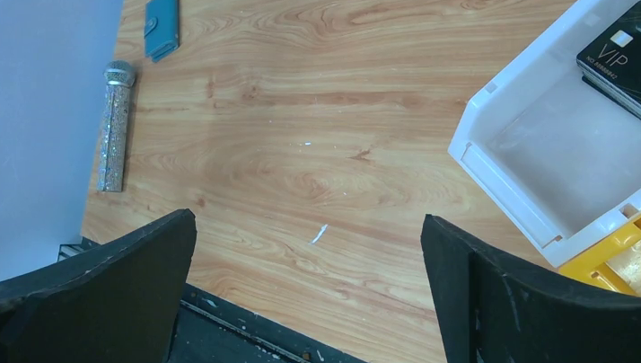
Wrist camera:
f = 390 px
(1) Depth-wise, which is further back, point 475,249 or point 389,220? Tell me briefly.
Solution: Point 389,220, I'd say.
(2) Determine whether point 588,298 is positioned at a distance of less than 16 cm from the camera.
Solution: yes
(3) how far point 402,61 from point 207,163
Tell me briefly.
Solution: Around 30.8 cm, point to point.
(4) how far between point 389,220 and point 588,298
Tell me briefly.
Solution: About 31.8 cm.
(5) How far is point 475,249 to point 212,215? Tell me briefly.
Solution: It comes to 47.4 cm.
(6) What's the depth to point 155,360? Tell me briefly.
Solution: About 11.6 cm from the camera.
